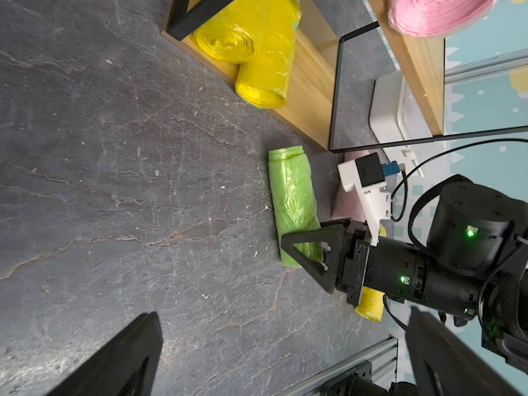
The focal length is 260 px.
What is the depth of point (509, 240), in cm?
20.4
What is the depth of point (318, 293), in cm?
41.4
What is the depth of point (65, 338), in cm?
17.4
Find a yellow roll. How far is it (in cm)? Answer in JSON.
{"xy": [262, 81], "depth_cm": 26.3}
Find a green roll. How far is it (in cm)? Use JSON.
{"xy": [293, 196], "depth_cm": 31.3}
